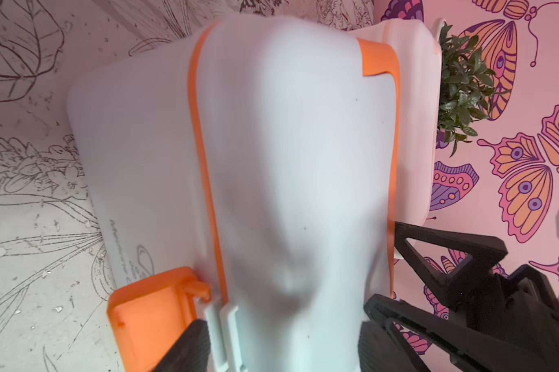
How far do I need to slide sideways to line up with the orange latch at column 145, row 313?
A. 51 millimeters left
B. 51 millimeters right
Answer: A. 51 millimeters left
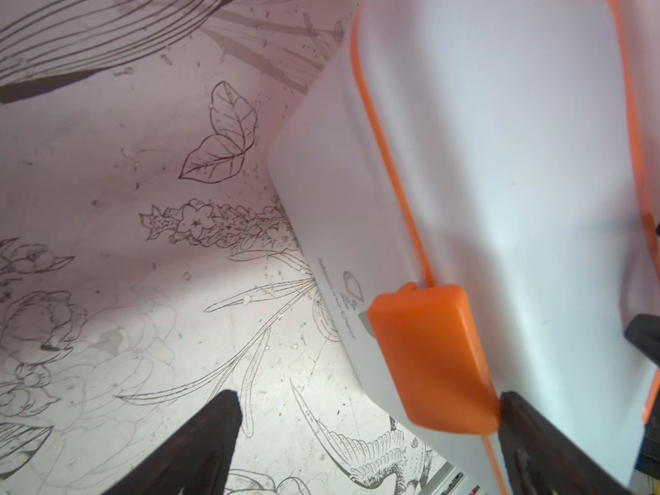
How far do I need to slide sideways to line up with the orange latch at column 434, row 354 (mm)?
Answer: 20 millimeters right.
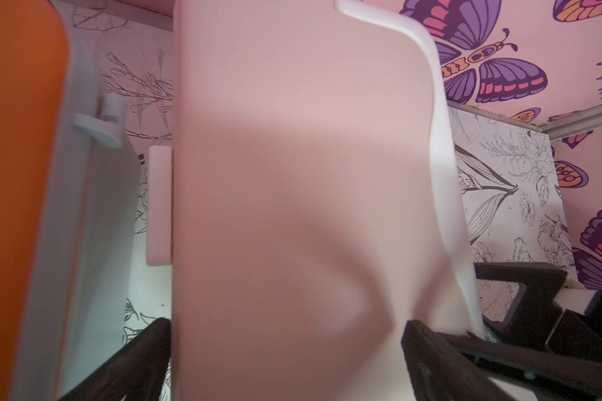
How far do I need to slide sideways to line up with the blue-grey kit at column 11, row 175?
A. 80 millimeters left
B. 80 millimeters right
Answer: A. 80 millimeters left
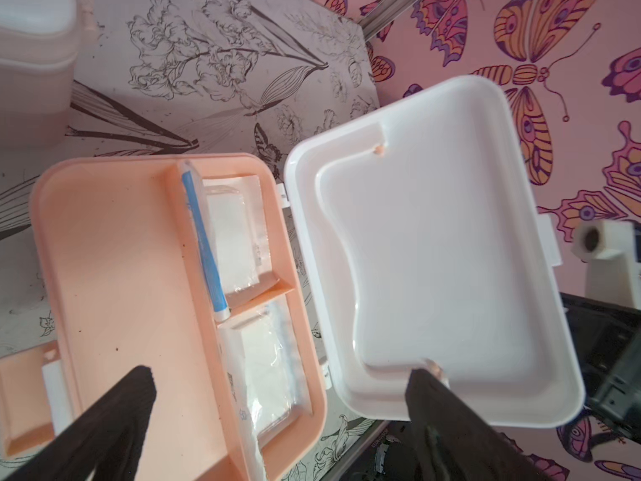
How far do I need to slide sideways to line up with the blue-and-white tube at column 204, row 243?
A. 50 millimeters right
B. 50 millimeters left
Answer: B. 50 millimeters left
